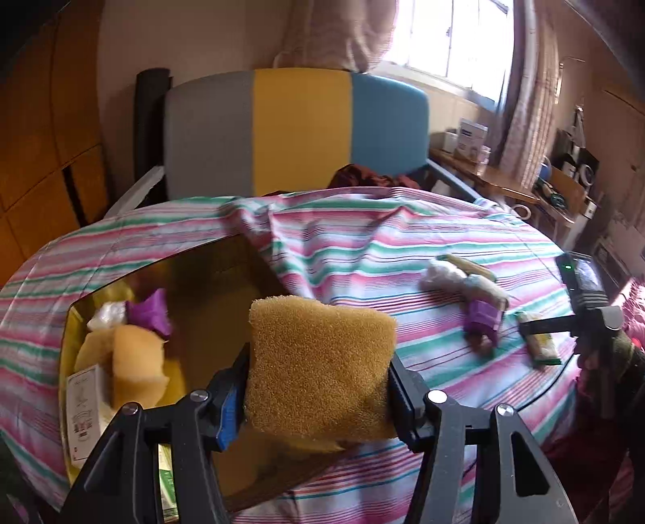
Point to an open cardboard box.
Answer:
(71, 324)

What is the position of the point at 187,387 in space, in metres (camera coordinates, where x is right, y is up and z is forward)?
(-0.130, -0.106, 0.210)

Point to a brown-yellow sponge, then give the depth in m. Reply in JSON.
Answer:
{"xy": [323, 343], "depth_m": 0.094}

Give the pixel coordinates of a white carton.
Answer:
(83, 407)

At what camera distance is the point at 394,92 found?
77.7cm

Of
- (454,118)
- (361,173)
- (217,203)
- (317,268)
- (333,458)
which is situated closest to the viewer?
(333,458)

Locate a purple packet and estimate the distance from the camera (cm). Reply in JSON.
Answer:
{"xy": [149, 312], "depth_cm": 23.5}

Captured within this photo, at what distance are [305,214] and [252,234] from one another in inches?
4.56

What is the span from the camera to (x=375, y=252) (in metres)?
0.375

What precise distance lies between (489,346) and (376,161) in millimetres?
872

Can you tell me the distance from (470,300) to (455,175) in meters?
1.013

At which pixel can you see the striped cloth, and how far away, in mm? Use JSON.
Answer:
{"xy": [363, 258], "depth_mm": 355}

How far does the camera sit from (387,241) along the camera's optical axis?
0.406m

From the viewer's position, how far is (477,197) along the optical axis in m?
0.719

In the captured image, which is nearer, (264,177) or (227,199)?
(227,199)

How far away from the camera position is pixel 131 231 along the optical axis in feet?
1.295

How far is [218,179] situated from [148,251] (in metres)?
0.617

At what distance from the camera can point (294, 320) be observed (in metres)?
0.098

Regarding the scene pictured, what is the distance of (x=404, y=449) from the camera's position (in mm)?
170

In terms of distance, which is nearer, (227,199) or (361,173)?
(227,199)

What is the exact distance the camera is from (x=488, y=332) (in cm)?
26.0

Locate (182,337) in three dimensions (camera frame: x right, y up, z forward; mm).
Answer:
(-154, -64, 251)
